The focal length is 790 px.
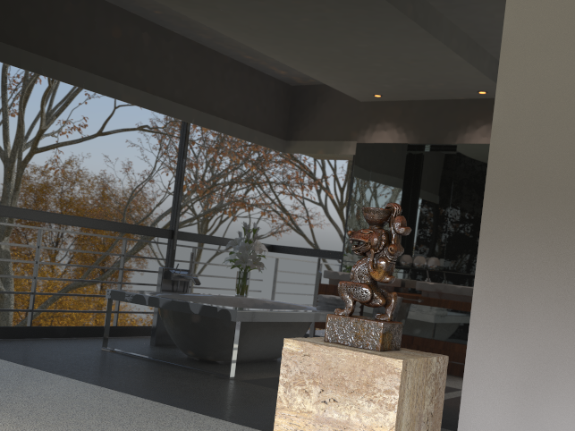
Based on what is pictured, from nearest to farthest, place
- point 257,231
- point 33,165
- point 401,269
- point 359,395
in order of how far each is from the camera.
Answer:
point 359,395, point 401,269, point 257,231, point 33,165

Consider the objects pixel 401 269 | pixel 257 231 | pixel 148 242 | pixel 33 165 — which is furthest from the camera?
pixel 33 165

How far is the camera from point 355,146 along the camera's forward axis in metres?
4.00

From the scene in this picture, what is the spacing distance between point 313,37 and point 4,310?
283 cm

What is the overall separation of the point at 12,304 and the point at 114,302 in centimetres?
96

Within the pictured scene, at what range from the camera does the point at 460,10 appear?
12.4 feet

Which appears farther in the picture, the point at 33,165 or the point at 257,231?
the point at 33,165

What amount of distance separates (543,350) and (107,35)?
3.24m

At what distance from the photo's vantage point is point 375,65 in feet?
13.1

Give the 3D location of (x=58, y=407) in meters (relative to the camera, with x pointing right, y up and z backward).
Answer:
(-1.19, -1.00, -4.02)

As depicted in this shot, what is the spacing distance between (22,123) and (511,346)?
3.59 m

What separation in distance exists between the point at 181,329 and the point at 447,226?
5.38 feet

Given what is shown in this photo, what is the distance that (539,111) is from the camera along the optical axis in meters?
3.55

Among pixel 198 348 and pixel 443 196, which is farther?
pixel 198 348

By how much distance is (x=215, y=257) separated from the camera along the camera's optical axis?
4.39 m

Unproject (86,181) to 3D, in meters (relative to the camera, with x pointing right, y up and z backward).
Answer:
(-1.29, 0.22, -5.00)

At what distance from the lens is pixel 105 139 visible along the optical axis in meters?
4.95

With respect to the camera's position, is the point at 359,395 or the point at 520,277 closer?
the point at 359,395

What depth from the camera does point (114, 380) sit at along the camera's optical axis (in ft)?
15.4

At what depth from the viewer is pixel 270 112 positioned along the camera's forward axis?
14.1 ft

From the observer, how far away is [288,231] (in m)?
4.16

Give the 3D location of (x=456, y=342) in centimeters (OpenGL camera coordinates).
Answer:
(76, -57, -362)

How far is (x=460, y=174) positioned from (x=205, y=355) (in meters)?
1.70
